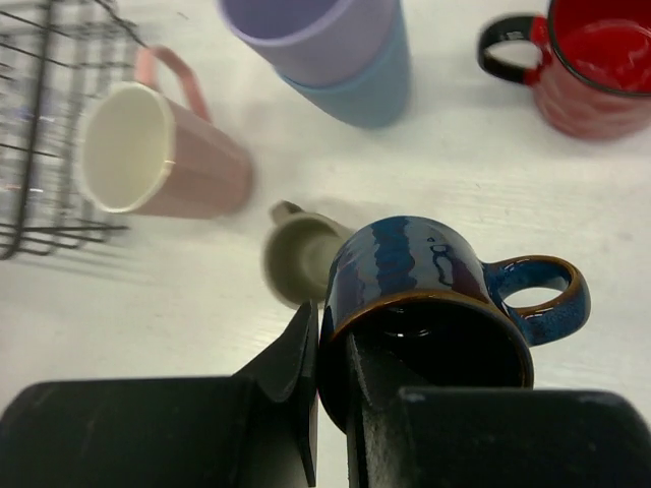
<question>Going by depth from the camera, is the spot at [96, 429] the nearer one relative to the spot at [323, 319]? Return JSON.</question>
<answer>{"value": true}</answer>
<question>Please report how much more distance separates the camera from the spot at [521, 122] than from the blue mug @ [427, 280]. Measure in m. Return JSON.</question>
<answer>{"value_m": 0.163}</answer>
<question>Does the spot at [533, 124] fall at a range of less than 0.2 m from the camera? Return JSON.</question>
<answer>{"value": false}</answer>
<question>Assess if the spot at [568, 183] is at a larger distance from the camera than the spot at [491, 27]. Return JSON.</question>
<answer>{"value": true}</answer>
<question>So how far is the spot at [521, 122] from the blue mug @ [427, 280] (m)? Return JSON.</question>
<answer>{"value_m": 0.216}</answer>
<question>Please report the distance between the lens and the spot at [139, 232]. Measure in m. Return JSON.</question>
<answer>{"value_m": 0.382}</answer>
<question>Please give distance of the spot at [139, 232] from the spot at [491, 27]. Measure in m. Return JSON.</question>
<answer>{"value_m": 0.336}</answer>
